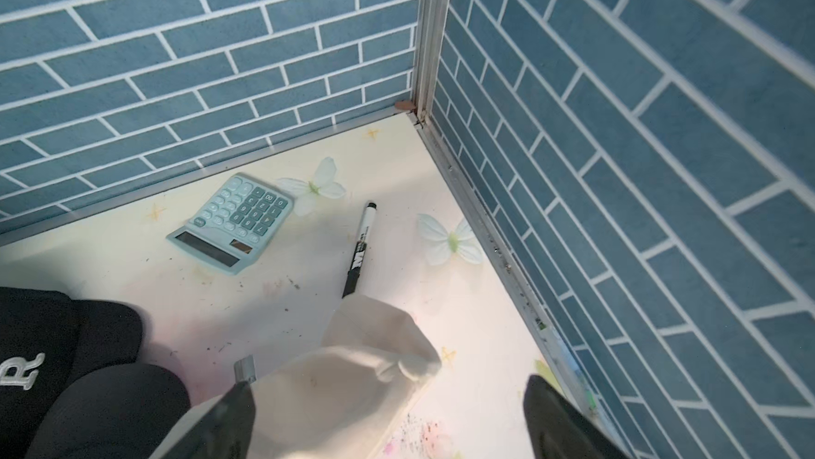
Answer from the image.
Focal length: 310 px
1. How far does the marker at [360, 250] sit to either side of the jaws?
3.4cm to the left
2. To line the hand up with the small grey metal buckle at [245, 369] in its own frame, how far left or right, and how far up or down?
18.2cm to the left, 26.8cm down
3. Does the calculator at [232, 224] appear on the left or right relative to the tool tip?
left
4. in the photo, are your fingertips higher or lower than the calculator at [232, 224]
lower
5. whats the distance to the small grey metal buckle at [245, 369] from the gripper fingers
39.0cm
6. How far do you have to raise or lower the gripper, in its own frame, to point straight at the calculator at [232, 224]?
13.9cm down
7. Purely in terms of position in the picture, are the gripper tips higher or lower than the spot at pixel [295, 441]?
higher
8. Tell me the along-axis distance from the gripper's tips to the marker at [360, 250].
33.8cm
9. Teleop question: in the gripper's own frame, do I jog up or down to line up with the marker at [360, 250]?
down
